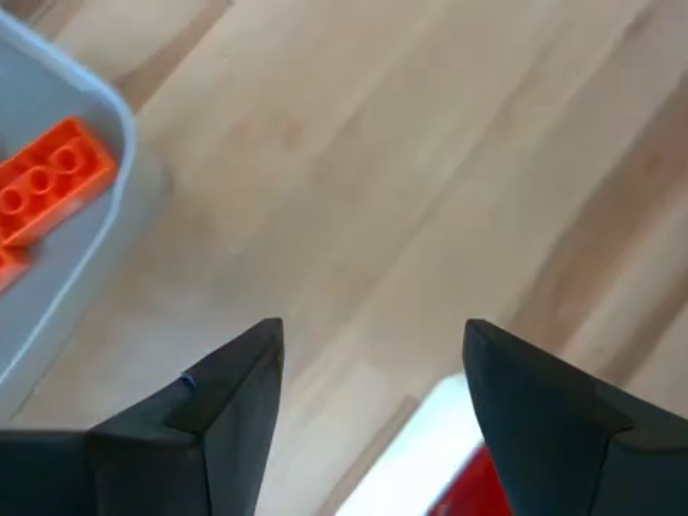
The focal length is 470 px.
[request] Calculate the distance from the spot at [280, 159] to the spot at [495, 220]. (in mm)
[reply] 126 mm or so.
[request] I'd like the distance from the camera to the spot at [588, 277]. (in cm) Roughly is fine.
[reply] Roughly 27 cm from the viewpoint.
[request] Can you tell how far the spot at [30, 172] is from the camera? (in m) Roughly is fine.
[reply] It's 0.22 m away.
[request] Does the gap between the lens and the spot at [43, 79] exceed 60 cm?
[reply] no
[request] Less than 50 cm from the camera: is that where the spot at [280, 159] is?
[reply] yes
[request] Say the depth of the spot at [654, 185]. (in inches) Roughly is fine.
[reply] That's 11 in.
